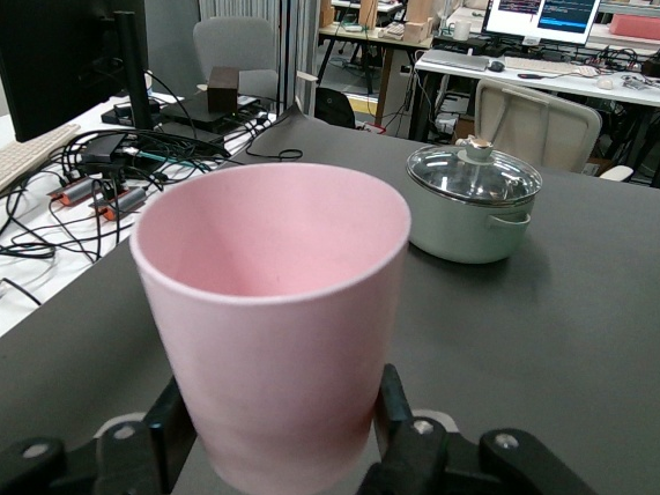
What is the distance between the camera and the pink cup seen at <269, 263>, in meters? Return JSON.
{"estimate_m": 0.155}
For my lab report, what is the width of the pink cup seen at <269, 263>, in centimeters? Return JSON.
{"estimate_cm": 5.7}
